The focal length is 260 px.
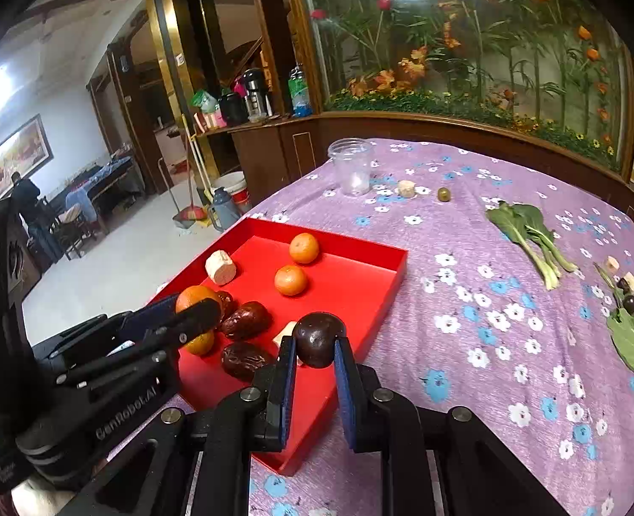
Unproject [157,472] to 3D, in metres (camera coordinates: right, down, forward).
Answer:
(-0.039, 0.051, 0.038)

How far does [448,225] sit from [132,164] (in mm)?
3885

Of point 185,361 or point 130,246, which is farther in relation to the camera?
point 130,246

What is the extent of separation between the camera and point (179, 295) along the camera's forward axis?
0.169m

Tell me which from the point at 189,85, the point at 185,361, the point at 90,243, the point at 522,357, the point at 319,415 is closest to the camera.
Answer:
the point at 319,415

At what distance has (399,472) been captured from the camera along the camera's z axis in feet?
0.141

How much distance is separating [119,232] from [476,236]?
3391 millimetres

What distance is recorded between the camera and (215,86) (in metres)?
1.669

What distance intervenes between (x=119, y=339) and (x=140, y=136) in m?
3.733

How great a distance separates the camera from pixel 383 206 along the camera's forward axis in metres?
0.400

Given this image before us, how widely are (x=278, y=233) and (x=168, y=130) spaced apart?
465.5cm

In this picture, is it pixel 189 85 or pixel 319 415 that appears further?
pixel 189 85

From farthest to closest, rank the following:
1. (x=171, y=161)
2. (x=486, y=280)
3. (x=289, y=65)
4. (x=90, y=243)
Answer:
(x=171, y=161), (x=90, y=243), (x=289, y=65), (x=486, y=280)

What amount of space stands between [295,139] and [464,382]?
1.509m

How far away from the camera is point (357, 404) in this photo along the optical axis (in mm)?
72

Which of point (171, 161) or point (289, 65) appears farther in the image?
point (171, 161)

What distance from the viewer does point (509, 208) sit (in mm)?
315

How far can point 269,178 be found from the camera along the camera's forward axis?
164.2 cm

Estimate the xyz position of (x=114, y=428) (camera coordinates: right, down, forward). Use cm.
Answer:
(-7.3, 6.0, 5.7)

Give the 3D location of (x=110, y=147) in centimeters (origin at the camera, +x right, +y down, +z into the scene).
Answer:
(-352.9, -199.9, 315.5)

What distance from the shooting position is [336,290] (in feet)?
0.901

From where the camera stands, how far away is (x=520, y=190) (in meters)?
0.401

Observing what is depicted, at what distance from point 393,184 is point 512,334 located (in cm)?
33.1
